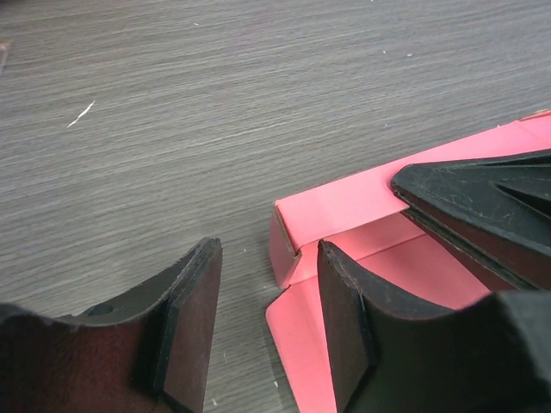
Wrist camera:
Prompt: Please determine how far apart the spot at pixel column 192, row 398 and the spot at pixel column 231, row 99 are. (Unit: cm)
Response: Estimated: 19.9 cm.

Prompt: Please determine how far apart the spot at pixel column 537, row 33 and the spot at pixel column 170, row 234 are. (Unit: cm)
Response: Estimated: 35.8 cm.

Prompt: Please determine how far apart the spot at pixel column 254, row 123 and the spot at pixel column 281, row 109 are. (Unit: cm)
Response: Estimated: 2.4 cm.

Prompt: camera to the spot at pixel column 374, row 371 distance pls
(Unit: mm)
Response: The camera is 68 mm from the spot at pixel column 374, row 371.

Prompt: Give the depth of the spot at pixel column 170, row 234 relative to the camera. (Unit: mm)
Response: It's about 209 mm away.

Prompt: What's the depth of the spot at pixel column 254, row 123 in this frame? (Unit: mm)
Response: About 241 mm.

